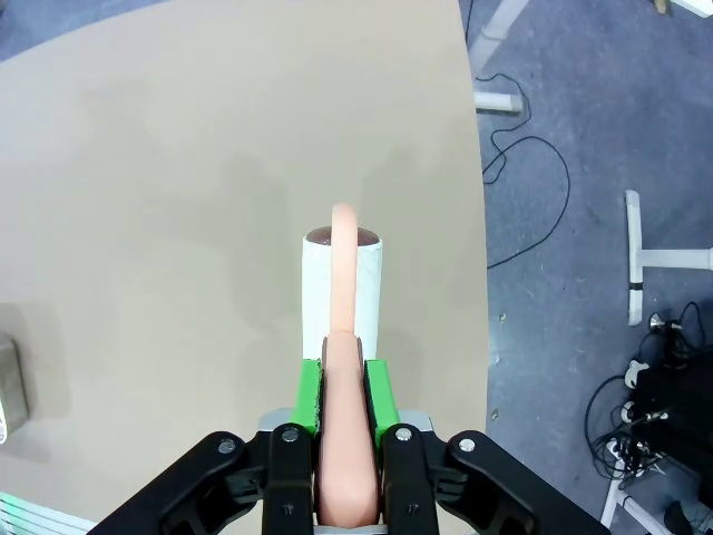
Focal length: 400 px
* **shallower of the surface at (435, 473) and the surface at (245, 134):** the surface at (435, 473)
* **the surface at (362, 467) observed depth:** 9.7 cm
* **z offset the surface at (665, 333) from the surface at (93, 415):** 76.5 cm
* **the surface at (173, 312) depth from viewpoint:** 34.4 cm
* **depth to the surface at (451, 336):** 34.9 cm
* **Euclidean the surface at (362, 467)–the surface at (245, 134):** 31.5 cm
